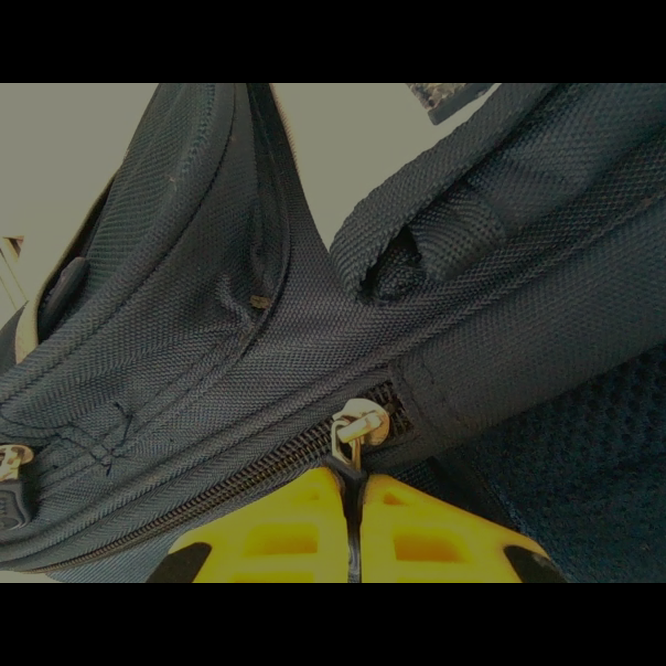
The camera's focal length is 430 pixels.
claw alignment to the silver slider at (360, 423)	Right 0.1 cm, up 1.8 cm
